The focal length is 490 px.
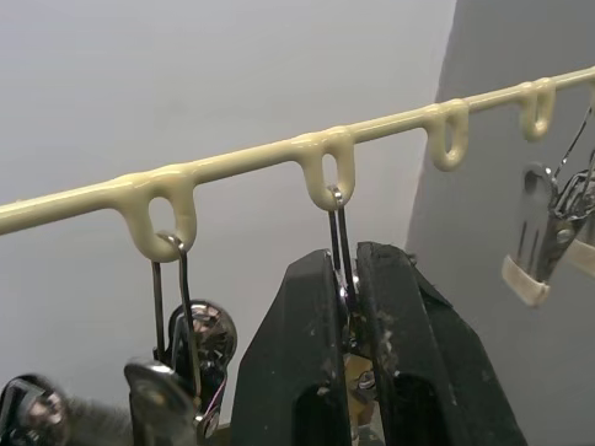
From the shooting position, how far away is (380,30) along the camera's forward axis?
2.625ft

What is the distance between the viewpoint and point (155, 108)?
0.70 m

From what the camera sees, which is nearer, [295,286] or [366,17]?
[295,286]

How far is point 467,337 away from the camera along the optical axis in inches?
2.81

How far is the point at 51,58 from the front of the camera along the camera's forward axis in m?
0.63

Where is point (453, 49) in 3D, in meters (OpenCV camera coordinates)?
(0.266, -0.296, 0.829)

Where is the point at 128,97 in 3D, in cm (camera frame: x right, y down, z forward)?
(-23.5, -17.4, 68.5)

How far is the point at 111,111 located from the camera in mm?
683

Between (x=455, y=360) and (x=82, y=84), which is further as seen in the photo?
(x=82, y=84)

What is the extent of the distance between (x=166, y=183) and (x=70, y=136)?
0.65 meters

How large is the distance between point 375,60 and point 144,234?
0.78 m

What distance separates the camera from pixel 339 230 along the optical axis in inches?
4.97

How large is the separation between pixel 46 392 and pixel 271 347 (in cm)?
7.4

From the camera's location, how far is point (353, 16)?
0.77 m

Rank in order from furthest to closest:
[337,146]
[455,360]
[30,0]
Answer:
[30,0]
[337,146]
[455,360]

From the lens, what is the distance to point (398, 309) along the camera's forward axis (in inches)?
2.95

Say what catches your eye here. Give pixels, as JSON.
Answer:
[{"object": "clip", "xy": [343, 312]}]

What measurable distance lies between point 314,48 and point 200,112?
20.4 centimetres
